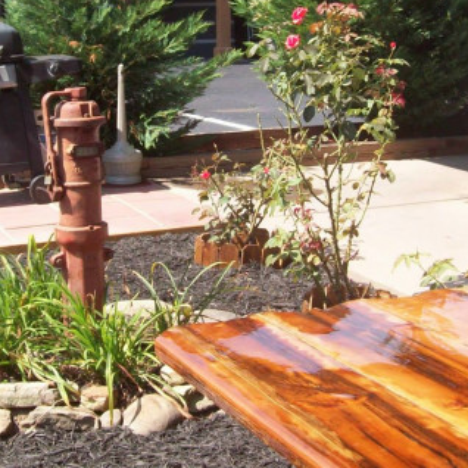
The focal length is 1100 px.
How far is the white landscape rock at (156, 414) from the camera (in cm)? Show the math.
Opposite edges: (123, 415), (183, 415)
Actual span ≈ 18.4 cm
Span in pixels = 183 - 123 = 60 px
Distance from the camera = focal length · actual span / span in pixels = 1100 · 18.4 / 60 = 337.3 cm
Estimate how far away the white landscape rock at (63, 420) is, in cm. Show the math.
Opposite edges: (22, 417), (97, 421)
Actual span ≈ 22.8 cm
Span in pixels = √((97 - 22)² + (421 - 417)²) = 75 px
Distance from the camera = focal length · actual span / span in pixels = 1100 · 22.8 / 75 = 334.4 cm
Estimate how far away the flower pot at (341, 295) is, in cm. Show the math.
Opposite edges: (301, 301), (376, 291)
Actual span ≈ 29.4 cm
Span in pixels = √((376 - 301)² + (301 - 291)²) = 76 px
Distance from the camera = focal length · actual span / span in pixels = 1100 · 29.4 / 76 = 425.5 cm
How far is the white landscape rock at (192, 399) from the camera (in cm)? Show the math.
Opposite edges: (172, 386), (210, 415)
Actual span ≈ 15.0 cm
Span in pixels = √((210 - 172)² + (415 - 386)²) = 48 px
Distance from the camera = focal length · actual span / span in pixels = 1100 · 15.0 / 48 = 343.8 cm
